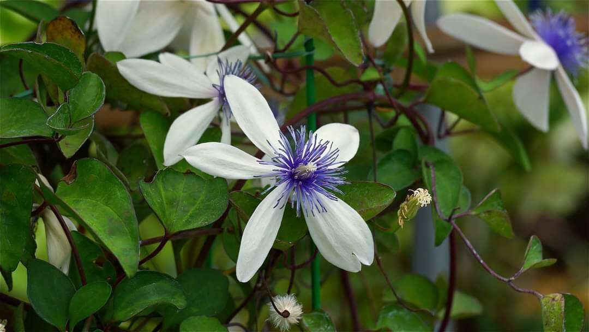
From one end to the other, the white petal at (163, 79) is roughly 42 mm.
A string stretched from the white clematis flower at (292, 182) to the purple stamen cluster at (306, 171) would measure 7 mm.
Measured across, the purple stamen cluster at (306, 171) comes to 32 mm.
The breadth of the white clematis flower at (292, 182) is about 85 mm.
